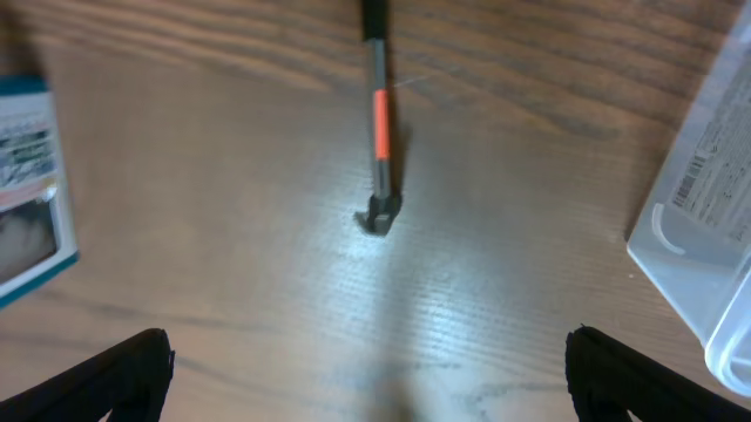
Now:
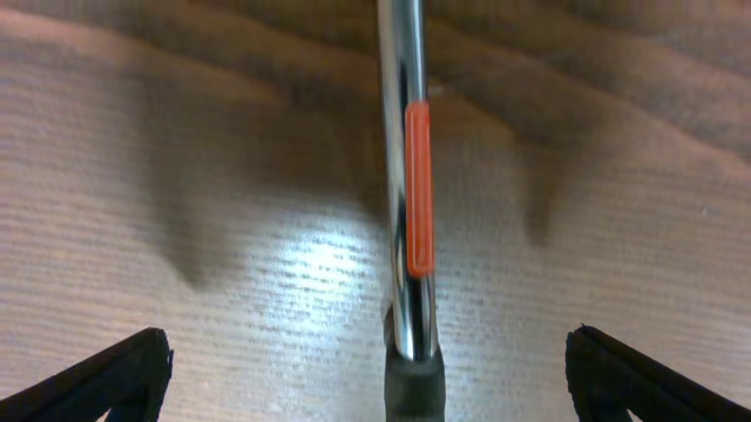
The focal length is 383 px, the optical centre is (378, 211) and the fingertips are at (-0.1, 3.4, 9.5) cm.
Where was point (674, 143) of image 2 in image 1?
[513, 111]
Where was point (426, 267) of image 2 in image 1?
[383, 158]
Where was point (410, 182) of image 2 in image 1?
[377, 122]
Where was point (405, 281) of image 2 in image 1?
[376, 162]
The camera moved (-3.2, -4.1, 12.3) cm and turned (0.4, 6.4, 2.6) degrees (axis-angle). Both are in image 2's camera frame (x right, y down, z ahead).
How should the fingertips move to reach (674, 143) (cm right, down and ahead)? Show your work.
Same point in image 1: (513, 111)
Lens distortion: small
With the camera's turn undone = (513, 111) rotated by (-0.4, -6.4, -2.6) degrees = (462, 112)
Parallax in x = 462 - 674 = -212 px
Pixels from centre = 462 - 378 = 84 px
Depth = (focal length × move right - pixels from centre × move ahead) / parallax = (383 × (-3.2) - 84 × 12.3) / (-212) = (-1225.6 - 1033.2) / (-212) = -2258.8 / (-212) = 10.7 cm
Right of the camera = (x - centre x) × depth / focal length = (674 - 378) × 10.7 / 383 = 8.3 cm
Down from the camera = (y - centre y) × depth / focal length = (143 - 211) × 10.7 / 383 = -1.9 cm
Offset = (right, down, depth) - fingertips = (8.3, -1.9, 10.7) - (-0.1, 3.4, 9.5) = (8.4, -5.3, 1.2) cm
If I closed now, would that point be between the fingertips? no
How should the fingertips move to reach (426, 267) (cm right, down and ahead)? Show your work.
Same point in image 1: (383, 158)
Lens distortion: small
With the camera's turn undone = (383, 158) rotated by (-0.4, -6.4, -2.6) degrees = (338, 161)
Parallax in y = 161 - 267 = -106 px
Pixels from centre = 161 - 211 = -50 px
Depth = (focal length × move down - pixels from centre × move ahead) / parallax = (383 × (-4.1) - (-50) × 12.3) / (-106) = (-1570.3 - (-615)) / (-106) = -955.3 / (-106) = 9.0 cm
Right of the camera = (x - centre x) × depth / focal length = (426 - 378) × 9.0 / 383 = 1.1 cm
Down from the camera = (y - centre y) × depth / focal length = (267 - 211) × 9.0 / 383 = 1.3 cm
Offset = (right, down, depth) - fingertips = (1.1, 1.3, 9.0) - (-0.1, 3.4, 9.5) = (1.2, -2.1, -0.5) cm
If I closed now, would that point be between the fingertips? no
